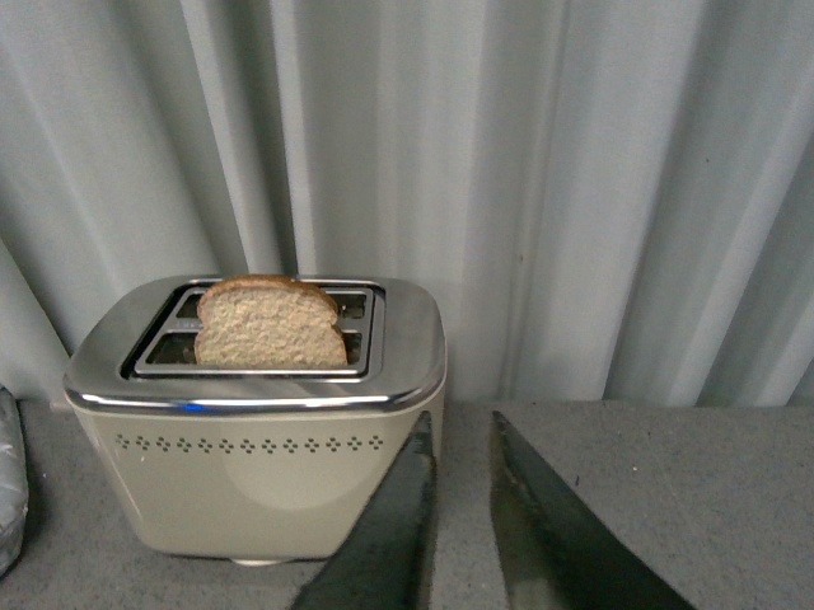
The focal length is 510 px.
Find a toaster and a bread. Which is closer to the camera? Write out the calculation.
Toaster: pixel (253, 420), depth ≈ 30.3 cm
Bread: pixel (270, 325), depth ≈ 33.8 cm
Compare the depths: 30.3 < 33.8
Answer: toaster
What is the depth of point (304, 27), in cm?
38.9
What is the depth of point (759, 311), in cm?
54.8
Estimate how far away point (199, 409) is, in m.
0.299
